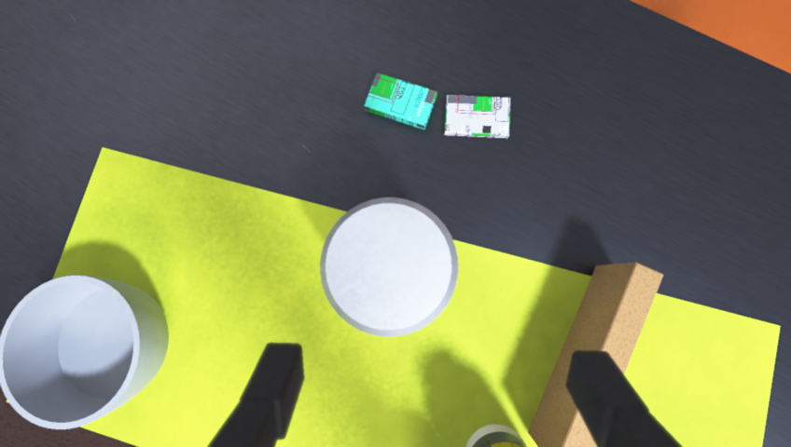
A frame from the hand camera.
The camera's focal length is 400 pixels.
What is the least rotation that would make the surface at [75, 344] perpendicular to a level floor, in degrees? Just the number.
90
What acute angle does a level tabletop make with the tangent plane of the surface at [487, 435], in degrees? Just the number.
90
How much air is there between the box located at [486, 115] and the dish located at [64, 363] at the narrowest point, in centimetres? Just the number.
26
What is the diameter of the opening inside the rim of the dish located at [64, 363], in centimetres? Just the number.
10
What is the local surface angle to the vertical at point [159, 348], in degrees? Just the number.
11
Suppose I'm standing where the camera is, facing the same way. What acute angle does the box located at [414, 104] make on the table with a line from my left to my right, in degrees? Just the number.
20
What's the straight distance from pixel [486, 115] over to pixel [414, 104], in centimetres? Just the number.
6
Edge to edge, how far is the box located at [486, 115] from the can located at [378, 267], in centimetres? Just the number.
8
